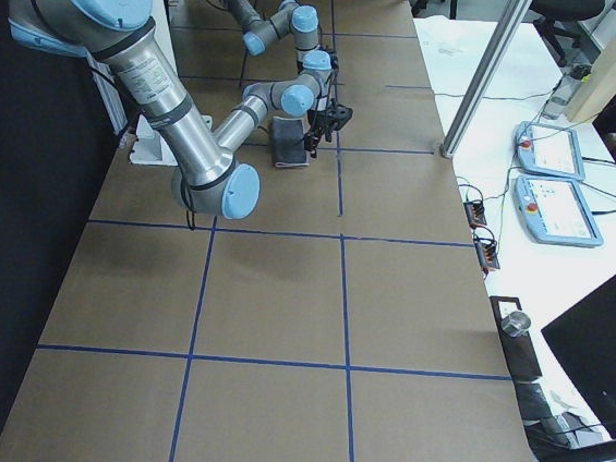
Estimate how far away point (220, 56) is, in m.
1.805
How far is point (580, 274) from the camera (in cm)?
128.2
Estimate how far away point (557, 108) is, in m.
1.634
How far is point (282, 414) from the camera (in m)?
0.943
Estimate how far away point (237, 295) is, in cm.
112.0
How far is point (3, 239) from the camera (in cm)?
100.4
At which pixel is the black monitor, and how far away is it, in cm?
(583, 338), 88.1 cm
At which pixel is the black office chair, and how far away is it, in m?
(567, 7), 2.970 m
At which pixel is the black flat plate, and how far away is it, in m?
(520, 353), 1.064 m
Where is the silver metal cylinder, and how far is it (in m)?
(516, 323), 1.085 m
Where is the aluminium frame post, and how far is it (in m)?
(516, 7), 1.020 m
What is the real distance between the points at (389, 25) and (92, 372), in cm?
199.1
